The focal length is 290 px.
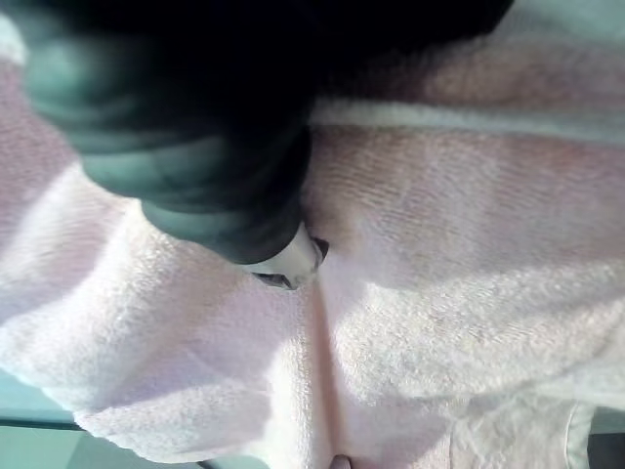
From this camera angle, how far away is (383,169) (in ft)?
0.292

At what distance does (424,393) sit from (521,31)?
0.142 meters

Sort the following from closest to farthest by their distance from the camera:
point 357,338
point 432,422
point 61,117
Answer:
point 61,117
point 357,338
point 432,422

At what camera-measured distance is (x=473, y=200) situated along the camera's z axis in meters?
0.091

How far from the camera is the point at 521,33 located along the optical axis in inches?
2.99

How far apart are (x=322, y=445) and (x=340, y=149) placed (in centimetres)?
15.5

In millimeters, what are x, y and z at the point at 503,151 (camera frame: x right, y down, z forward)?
(60, -28, 89)

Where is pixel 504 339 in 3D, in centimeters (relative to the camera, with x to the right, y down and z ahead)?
(7.7, 3.7, 11.3)

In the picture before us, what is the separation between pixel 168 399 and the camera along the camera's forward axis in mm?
145

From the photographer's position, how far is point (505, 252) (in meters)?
0.098

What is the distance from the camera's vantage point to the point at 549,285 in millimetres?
105

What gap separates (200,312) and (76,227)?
49 millimetres

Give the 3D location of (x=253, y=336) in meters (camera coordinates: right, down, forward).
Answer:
(-0.022, 0.039, 0.125)

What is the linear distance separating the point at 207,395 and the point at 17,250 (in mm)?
100

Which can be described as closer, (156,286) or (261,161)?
(261,161)

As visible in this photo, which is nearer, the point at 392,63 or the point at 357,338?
the point at 392,63

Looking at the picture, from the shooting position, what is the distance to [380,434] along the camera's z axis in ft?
0.573

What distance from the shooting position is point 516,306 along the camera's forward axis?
106 mm

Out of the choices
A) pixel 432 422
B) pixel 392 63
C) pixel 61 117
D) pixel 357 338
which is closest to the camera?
pixel 61 117

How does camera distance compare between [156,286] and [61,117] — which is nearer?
[61,117]

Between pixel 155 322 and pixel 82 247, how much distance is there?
0.111 feet

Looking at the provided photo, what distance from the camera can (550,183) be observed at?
0.306 ft
